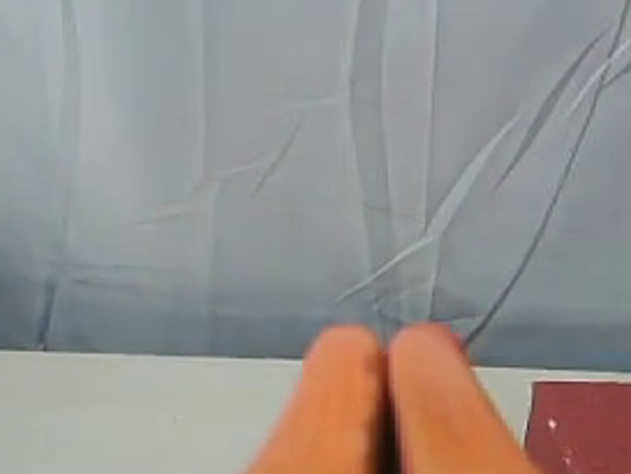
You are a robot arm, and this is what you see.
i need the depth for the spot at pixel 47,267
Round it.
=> 0.79 metres
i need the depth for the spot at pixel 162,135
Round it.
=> 0.76 metres
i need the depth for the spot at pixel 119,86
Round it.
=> 0.74 metres
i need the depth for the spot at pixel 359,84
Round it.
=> 0.75 metres
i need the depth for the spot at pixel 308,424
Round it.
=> 0.10 metres
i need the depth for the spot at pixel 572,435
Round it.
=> 0.64 metres
